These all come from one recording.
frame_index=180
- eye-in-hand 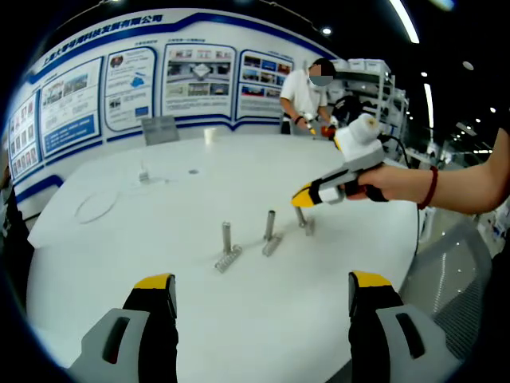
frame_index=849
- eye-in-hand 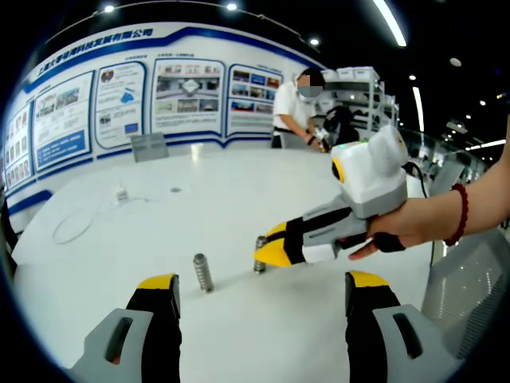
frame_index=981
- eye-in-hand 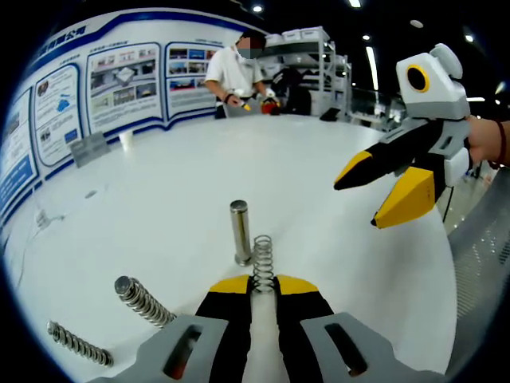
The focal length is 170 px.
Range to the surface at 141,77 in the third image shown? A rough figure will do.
124 centimeters
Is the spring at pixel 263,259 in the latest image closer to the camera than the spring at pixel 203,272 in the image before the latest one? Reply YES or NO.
YES
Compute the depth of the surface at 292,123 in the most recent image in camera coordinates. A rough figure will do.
86 centimeters
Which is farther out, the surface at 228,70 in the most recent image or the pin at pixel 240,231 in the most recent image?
the surface at 228,70 in the most recent image
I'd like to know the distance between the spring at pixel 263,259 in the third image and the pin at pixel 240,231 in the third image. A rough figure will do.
3 centimeters
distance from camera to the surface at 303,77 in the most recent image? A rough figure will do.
185 centimeters
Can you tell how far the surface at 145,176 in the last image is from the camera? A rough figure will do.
30 centimeters
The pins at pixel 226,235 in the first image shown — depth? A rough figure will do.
24 centimeters
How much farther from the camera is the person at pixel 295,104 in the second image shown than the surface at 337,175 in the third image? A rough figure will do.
106 centimeters
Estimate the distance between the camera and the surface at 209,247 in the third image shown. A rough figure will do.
15 centimeters
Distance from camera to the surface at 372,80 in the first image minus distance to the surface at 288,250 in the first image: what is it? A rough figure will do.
136 centimeters
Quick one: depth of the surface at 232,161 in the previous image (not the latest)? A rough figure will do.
86 centimeters
